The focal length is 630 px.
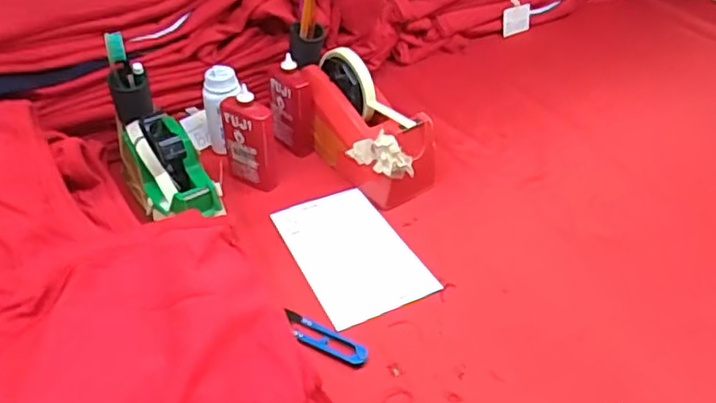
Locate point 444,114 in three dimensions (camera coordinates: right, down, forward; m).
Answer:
(0.111, -0.113, 0.804)

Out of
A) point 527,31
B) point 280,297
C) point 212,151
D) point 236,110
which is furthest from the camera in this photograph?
point 527,31

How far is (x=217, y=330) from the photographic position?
1.447 feet

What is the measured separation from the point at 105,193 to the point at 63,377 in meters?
0.249

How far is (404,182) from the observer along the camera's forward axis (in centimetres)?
65.6

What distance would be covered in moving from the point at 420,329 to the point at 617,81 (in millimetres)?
527

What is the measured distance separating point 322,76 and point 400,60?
23.3 cm

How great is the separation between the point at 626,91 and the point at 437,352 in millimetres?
529

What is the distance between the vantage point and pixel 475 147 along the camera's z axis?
76.2 cm

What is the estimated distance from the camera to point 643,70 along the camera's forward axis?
0.926m

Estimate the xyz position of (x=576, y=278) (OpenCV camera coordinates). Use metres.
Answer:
(0.213, 0.075, 0.608)

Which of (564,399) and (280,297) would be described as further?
(280,297)

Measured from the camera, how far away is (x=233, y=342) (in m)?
0.437

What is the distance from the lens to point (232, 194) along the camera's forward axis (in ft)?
2.230

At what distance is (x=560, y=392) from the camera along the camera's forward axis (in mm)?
515

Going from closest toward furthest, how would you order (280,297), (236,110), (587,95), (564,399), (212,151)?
(564,399)
(280,297)
(236,110)
(212,151)
(587,95)

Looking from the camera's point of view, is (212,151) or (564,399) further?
(212,151)

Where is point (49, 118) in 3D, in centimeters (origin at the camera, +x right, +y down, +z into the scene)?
(-32.2, -8.7, 65.3)

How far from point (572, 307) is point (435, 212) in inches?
6.70

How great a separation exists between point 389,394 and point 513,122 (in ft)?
1.387

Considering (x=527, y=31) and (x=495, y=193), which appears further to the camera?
(x=527, y=31)

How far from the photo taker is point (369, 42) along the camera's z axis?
2.743ft

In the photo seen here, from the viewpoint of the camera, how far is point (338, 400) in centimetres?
50.4
